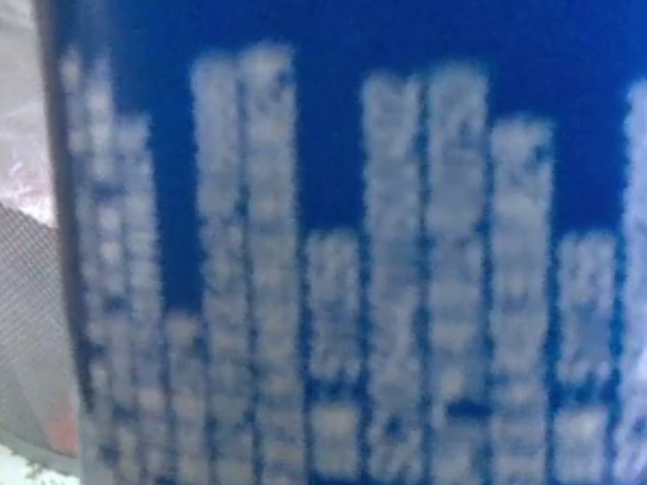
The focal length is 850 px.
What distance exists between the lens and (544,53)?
5.2 cm

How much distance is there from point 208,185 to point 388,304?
1.5 cm

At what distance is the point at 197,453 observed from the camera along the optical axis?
6.2 cm

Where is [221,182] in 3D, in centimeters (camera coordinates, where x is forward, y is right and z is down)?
(5.9, -0.7, -0.4)

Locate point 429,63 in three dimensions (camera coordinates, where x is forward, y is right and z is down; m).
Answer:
(0.053, 0.007, -0.011)

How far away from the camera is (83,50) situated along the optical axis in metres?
0.068

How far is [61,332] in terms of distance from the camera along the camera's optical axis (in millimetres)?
423

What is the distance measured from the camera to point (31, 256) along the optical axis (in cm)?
39.0

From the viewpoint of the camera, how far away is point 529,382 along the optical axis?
0.053 metres

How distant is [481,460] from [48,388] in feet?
1.418

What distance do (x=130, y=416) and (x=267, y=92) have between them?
28 mm

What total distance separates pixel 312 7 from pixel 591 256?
23 millimetres

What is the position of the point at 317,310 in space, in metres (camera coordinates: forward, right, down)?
(0.057, 0.000, 0.005)

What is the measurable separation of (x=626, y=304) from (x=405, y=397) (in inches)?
0.62

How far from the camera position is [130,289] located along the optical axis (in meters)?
0.066

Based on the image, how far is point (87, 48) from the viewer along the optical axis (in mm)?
68

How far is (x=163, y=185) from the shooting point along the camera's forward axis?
0.205ft
